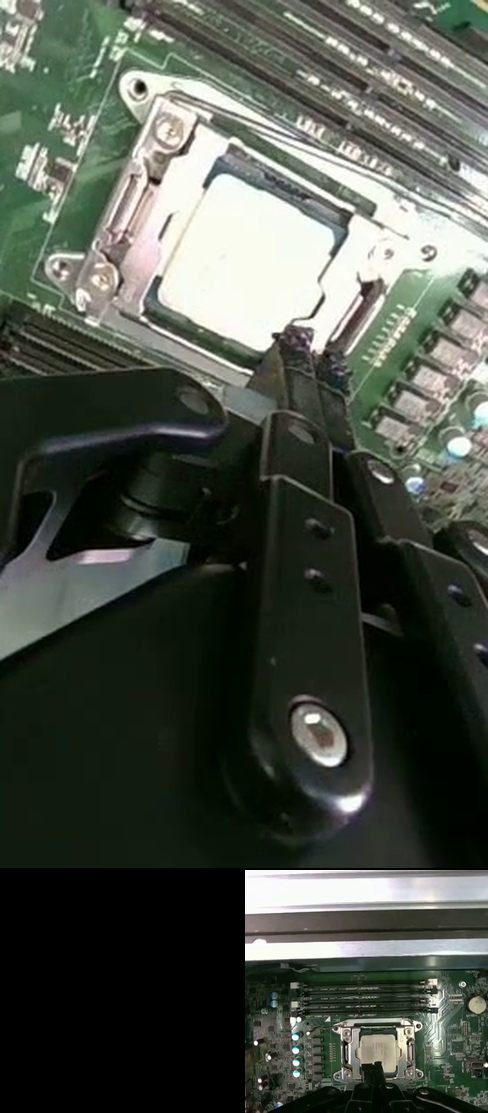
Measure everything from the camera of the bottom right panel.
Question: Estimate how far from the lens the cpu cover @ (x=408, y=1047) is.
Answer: 22.5 cm or so.

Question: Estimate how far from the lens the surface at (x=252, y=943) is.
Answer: 7.9 cm or so.

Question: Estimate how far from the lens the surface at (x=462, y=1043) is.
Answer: 23.3 cm or so.

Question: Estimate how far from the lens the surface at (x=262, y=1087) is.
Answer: 21.3 cm or so.

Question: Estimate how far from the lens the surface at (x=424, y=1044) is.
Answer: 23.1 cm or so.

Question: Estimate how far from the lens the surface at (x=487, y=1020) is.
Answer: 23.4 cm or so.

